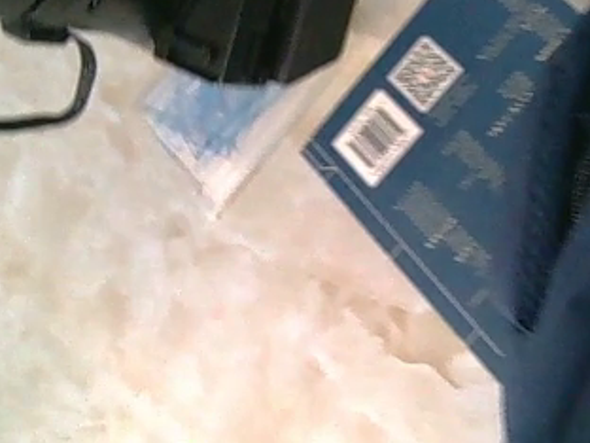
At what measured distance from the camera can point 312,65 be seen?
305 mm

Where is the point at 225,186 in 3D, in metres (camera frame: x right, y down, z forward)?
(-0.033, -0.018, 0.379)

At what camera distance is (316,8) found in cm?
28.9

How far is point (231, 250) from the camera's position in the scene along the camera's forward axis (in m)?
0.372

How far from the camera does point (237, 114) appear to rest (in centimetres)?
38.1

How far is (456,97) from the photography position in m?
0.307

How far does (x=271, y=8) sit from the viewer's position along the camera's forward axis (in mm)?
272

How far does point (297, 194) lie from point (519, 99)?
0.377ft

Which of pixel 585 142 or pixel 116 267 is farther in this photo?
pixel 116 267

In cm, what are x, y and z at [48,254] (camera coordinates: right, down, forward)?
(-13.5, 1.8, 44.0)

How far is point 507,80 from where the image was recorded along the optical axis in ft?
0.967

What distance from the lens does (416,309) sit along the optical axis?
0.315 m

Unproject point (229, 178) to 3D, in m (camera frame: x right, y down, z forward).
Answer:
(-0.031, -0.021, 0.378)

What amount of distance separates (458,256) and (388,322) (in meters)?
0.046

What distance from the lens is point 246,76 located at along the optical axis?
0.277m

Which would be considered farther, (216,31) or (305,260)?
(305,260)

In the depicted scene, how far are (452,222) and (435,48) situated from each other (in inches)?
3.01

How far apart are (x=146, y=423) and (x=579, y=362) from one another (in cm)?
24.8

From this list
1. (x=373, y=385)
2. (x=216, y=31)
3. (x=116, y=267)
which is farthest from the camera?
(x=116, y=267)

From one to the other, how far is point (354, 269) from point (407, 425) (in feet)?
0.232

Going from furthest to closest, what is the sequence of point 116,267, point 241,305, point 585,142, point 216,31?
point 116,267 → point 241,305 → point 216,31 → point 585,142

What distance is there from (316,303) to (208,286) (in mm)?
62

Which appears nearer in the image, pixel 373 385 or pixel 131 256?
pixel 373 385
